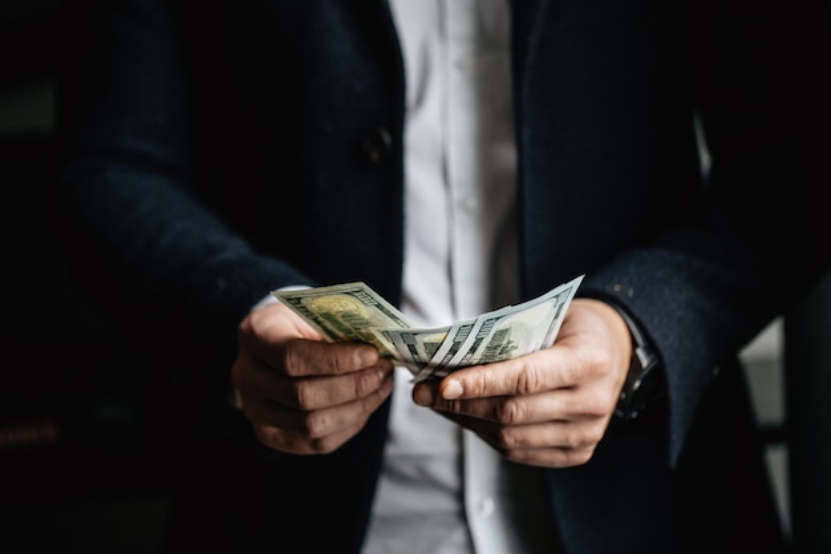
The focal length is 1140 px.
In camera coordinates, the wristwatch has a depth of 58.8 centimetres.
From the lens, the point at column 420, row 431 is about 64.4 centimetres away.
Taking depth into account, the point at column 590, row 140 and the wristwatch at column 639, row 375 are 13.6 centimetres apart.
